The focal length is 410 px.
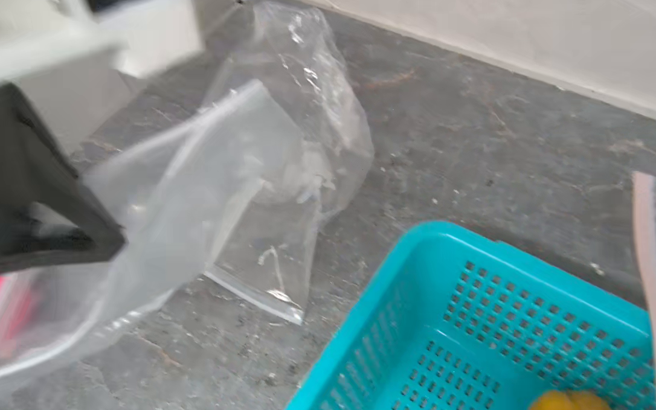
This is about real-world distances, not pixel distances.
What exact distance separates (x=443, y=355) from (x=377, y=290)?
0.116m

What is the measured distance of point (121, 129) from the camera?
0.584m

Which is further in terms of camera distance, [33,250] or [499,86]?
[499,86]

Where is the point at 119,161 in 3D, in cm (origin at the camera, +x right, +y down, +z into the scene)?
(-9.7, -1.8, 19.0)

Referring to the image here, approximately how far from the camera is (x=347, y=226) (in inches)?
17.56

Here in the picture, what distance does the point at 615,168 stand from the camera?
0.453 m

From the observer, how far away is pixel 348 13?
70.3cm

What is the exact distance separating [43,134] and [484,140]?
1.474ft

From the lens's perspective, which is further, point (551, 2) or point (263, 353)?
point (551, 2)

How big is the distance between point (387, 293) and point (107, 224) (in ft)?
0.620

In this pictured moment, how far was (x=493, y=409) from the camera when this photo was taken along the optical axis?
1.074 feet

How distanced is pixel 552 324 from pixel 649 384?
0.065 metres

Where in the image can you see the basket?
[344,346]

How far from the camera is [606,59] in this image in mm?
511

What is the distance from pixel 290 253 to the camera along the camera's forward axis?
0.432 m

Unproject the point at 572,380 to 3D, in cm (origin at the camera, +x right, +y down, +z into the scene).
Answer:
(19.1, 12.9, 30.8)

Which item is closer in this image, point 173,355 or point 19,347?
point 19,347

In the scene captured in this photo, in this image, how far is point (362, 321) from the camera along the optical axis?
0.278m
